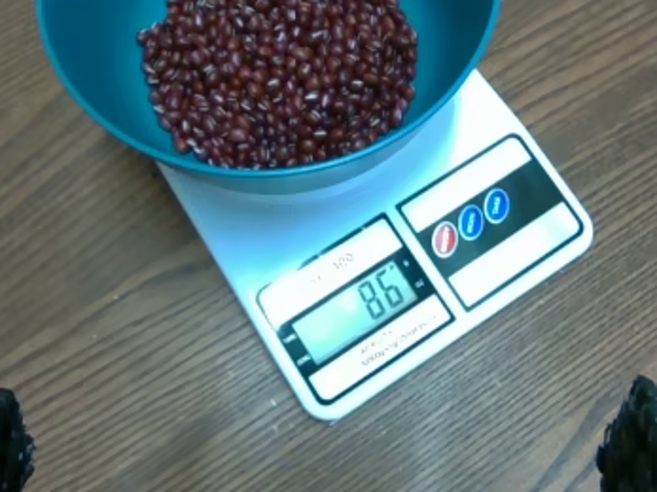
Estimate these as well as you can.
[request] How far does the display at (377, 298) extend at its longest? Roughly is fine. Say it as you would aloud.
[reply] five centimetres
[request] Hey, how wide's the display at (377, 298)? Roughly is fine. Say it as you would aloud.
[reply] two centimetres
